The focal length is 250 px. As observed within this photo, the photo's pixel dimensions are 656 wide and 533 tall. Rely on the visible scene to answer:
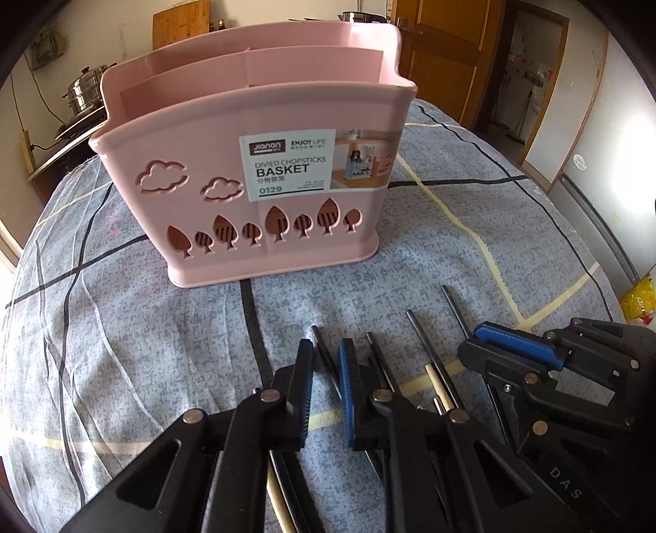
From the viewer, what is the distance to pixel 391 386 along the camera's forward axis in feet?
0.384

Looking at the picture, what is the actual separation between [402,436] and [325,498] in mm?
66

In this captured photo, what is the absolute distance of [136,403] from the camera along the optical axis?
0.327 ft

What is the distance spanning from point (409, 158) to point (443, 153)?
2.46 inches

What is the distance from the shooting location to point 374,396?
0.078 meters

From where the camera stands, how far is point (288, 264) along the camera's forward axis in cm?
15.2

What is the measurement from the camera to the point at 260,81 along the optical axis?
9.3 centimetres

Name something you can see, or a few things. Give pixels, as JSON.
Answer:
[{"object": "steel pot", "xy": [85, 87]}]

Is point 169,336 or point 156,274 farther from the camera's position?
point 156,274

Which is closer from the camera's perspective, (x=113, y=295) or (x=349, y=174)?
(x=349, y=174)

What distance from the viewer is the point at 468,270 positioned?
15.6 centimetres

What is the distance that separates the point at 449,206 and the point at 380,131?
5.32 inches

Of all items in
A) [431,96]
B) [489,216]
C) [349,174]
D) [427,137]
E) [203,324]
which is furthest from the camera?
[431,96]

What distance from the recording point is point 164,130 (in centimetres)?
6.8

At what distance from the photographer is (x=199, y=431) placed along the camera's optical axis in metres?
0.058

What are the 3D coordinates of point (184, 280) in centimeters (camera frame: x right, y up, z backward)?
(-8.9, 0.1, -14.3)

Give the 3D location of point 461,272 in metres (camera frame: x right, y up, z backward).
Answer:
(0.094, 0.006, -0.155)

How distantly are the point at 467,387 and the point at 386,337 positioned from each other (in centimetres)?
5.6
